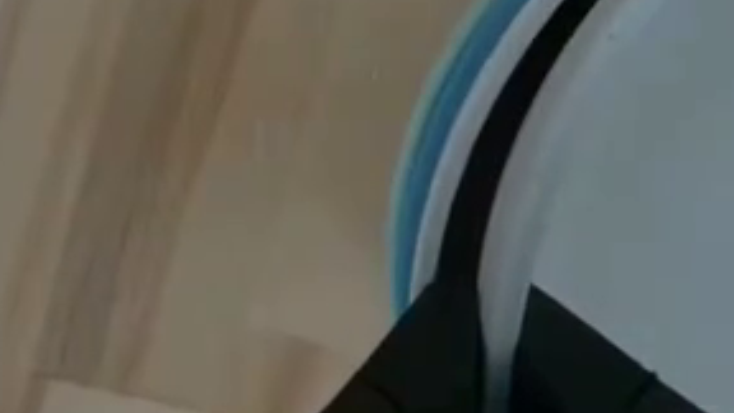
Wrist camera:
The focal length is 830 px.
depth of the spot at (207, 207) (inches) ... 8.1
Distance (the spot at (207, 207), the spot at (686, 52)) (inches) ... 5.1
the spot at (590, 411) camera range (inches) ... 2.7
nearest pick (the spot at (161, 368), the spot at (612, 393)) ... spot at (612, 393)
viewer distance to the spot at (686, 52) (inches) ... 4.3
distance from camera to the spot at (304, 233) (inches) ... 8.3
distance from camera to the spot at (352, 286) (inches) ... 8.5
